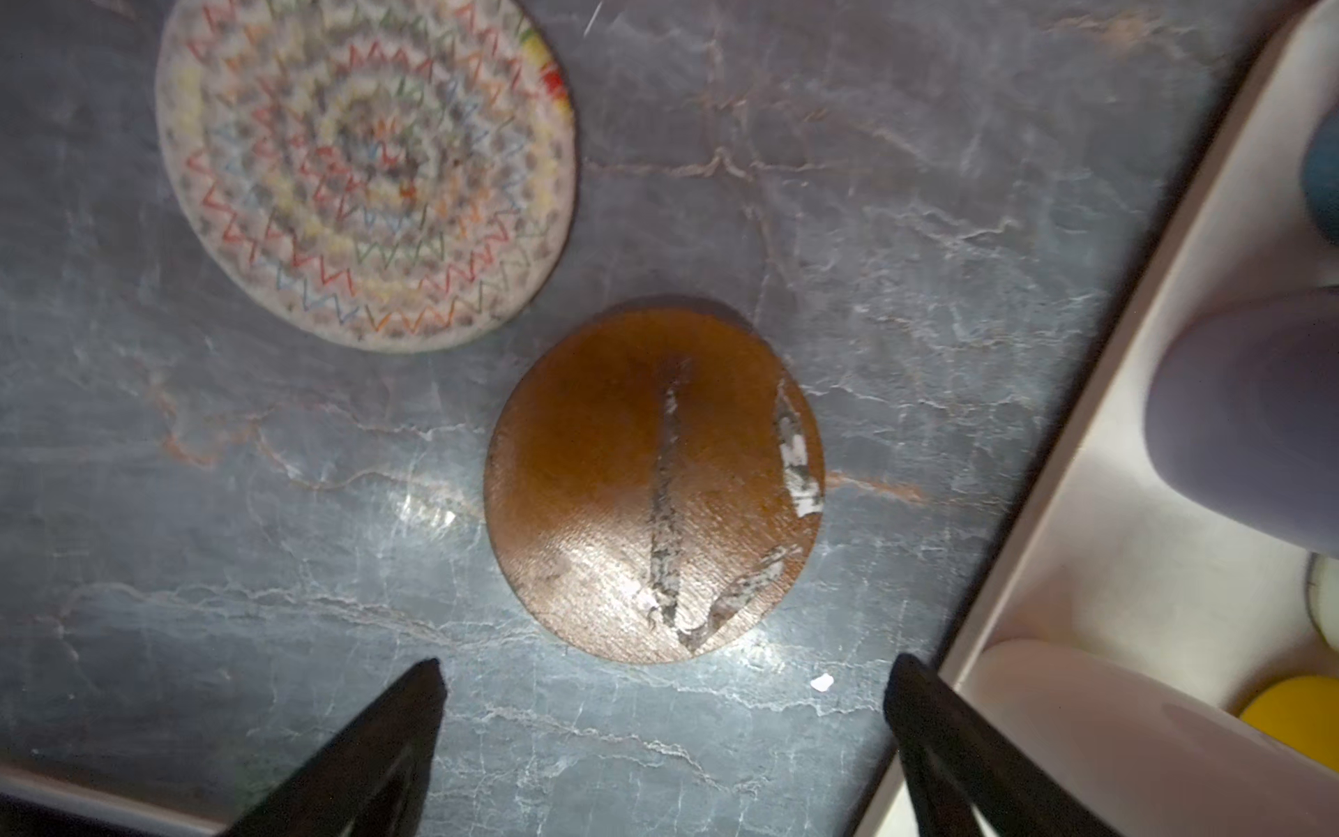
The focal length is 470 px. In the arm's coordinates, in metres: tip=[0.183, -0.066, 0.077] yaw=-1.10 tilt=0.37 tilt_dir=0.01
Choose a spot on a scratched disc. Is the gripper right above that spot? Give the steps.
Scratched disc: pixel (616, 464)
Where the gripper would land: (633, 553)
Gap right in the image ≈ -0.005 m
Gap up in the image ≈ 0.028 m
Image right, in the arm's axes = (cos(yaw), sin(yaw)) = (cos(-1.10), sin(-1.10)) = (0.454, -0.891)
Image up, in the arm's axes = (-sin(yaw), cos(yaw)) = (0.891, 0.454)
Move = gap right * image right + gap up * image up = -0.005 * (0.454, -0.891) + 0.028 * (0.891, 0.454) = (0.023, 0.017) m
Goal = tip + move = (0.183, -0.066) + (0.023, 0.017) = (0.206, -0.049) m
Distance to move = sqrt(0.023^2 + 0.017^2) = 0.029 m
Lined up (within 0.02 m)? 0.029 >= 0.02, so no
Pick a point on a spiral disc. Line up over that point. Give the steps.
Spiral disc: pixel (363, 166)
Where the gripper would land: (633, 553)
Gap right in the image ≈ -0.073 m
Gap up in the image ≈ 0.109 m
Image right, in the arm's axes = (cos(yaw), sin(yaw)) = (cos(-1.10), sin(-1.10)) = (0.454, -0.891)
Image up, in the arm's axes = (-sin(yaw), cos(yaw)) = (0.891, 0.454)
Move = gap right * image right + gap up * image up = -0.073 * (0.454, -0.891) + 0.109 * (0.891, 0.454) = (0.064, 0.115) m
Goal = tip + move = (0.183, -0.066) + (0.064, 0.115) = (0.247, 0.049) m
Distance to move = sqrt(0.064^2 + 0.115^2) = 0.132 m
Lined up already (within 0.02 m)? 0.132 >= 0.02, so no
